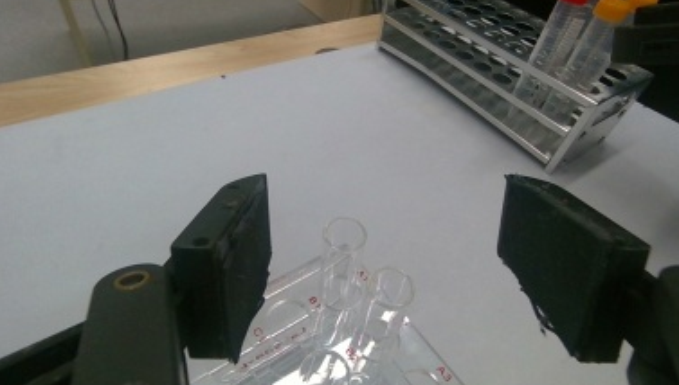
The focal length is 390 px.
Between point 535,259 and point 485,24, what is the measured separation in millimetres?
336

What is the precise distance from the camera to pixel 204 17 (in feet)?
6.699

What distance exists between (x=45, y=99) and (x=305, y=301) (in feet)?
1.169

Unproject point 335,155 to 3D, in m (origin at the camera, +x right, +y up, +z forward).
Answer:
(-0.003, 0.030, 0.322)

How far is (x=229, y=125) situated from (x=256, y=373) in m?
0.243

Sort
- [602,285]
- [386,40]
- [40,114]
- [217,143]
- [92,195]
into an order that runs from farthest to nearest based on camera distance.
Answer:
[386,40]
[40,114]
[217,143]
[92,195]
[602,285]

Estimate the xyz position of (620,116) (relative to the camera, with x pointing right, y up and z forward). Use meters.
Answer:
(0.254, 0.069, 0.348)

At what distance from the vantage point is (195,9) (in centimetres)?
209.5

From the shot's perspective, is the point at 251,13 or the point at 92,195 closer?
the point at 92,195

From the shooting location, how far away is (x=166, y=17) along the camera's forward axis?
78.76 inches

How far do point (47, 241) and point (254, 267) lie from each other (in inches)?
8.51

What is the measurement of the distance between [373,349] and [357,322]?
1.2cm

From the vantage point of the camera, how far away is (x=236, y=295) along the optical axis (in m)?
0.078

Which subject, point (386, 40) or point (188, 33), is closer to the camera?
point (386, 40)

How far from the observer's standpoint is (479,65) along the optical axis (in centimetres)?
37.5

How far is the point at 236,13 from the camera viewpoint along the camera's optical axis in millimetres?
2122

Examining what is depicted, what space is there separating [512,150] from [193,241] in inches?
13.38

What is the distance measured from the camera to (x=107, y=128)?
314 mm

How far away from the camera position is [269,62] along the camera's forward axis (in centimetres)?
45.6

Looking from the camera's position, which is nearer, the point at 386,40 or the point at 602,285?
the point at 602,285

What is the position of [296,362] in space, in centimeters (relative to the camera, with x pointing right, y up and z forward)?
(-1.5, -6.0, 13.7)

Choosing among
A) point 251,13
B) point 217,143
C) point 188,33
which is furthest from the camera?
point 251,13

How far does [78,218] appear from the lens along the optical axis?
252 millimetres
